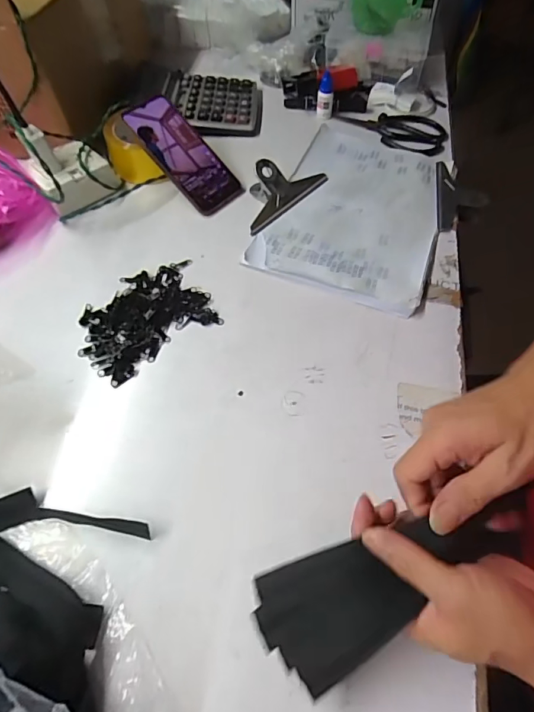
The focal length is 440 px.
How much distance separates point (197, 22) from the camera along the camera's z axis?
76.5 centimetres

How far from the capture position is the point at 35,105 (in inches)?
21.59

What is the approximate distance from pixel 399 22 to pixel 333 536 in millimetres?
841

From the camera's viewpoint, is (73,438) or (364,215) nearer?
(73,438)

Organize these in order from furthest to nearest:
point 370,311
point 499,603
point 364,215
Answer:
point 364,215
point 370,311
point 499,603

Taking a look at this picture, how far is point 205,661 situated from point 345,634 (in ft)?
0.35

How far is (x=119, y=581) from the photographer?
1.179 feet

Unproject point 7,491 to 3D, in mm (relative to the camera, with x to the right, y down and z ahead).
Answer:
(-211, 107, 398)

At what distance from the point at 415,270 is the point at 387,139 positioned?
0.934 ft

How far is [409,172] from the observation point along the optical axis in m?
0.59

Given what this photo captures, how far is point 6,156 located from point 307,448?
50.2cm

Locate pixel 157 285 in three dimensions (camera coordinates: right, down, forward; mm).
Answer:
(-122, -83, 507)

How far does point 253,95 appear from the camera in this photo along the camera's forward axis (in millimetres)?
708

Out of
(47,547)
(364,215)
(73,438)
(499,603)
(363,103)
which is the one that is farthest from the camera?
(363,103)

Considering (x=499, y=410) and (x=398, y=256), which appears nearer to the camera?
(x=499, y=410)

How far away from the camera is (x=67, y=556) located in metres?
0.37

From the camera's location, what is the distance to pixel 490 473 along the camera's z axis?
284 millimetres

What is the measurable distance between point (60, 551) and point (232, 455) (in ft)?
0.48

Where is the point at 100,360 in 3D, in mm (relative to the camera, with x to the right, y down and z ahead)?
(-165, 1, 461)

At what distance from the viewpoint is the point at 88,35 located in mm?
646

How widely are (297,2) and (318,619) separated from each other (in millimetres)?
1005

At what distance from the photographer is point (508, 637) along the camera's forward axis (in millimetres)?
262

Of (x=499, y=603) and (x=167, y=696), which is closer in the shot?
(x=499, y=603)
